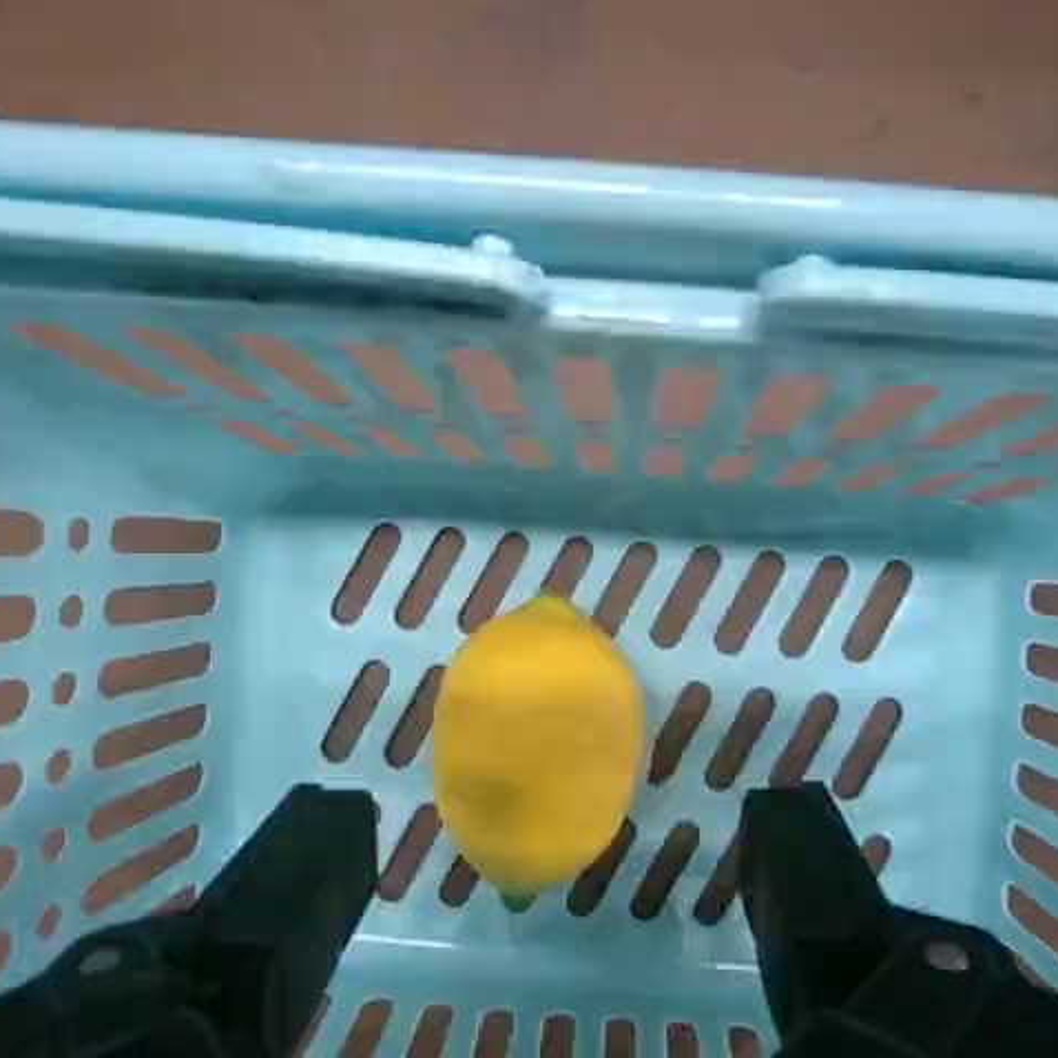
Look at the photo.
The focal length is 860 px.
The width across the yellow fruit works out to 7cm.
